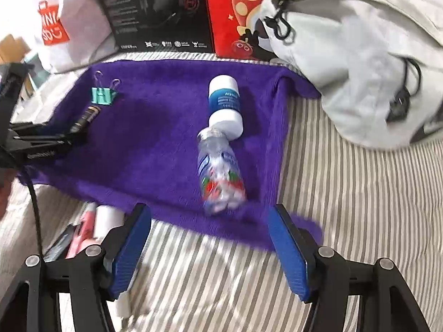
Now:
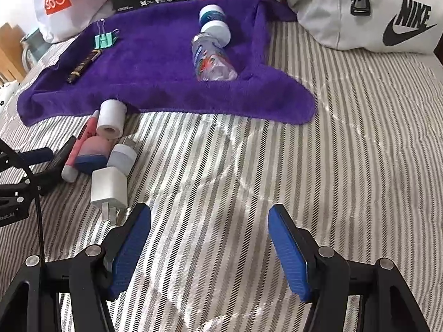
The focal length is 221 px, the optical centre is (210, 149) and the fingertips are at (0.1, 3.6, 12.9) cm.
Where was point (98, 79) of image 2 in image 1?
[94, 155]
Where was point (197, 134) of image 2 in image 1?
[198, 259]
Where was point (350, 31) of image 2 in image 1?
[378, 135]
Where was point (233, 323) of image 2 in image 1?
out of view
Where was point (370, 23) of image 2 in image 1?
[403, 128]
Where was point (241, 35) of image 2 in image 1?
[255, 118]
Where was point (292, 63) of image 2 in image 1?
[307, 166]
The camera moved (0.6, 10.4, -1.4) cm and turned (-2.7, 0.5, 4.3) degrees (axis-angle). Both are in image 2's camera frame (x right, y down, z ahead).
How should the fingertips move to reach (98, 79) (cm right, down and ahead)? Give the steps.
Same point in image 1: (94, 155)
Lens distortion: too large to triangulate
Depth by eye: about 27.5 cm
Right of the camera: about -16.0 cm
Down from the camera: about -10.0 cm
Offset = (right, down, depth) - fingertips = (-16.0, -10.0, 27.5) - (0.1, 3.6, 12.9) = (-16.1, -13.6, 14.6) cm
Between the fingers? no
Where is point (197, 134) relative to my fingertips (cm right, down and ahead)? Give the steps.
Same point in image 1: (198, 259)
Lens distortion: too large to triangulate
Depth by eye: about 20.0 cm
Right of the camera = (x - centre x) * depth / focal length = (197 - 210) * 20.0 / 221 = -1.2 cm
Down from the camera = (y - centre y) * depth / focal length = (134 - 149) * 20.0 / 221 = -1.4 cm
Offset = (right, down, depth) - fingertips = (-1.2, -1.4, 20.0) - (0.1, 3.6, 12.9) = (-1.3, -5.0, 7.1) cm
Between the fingers? no
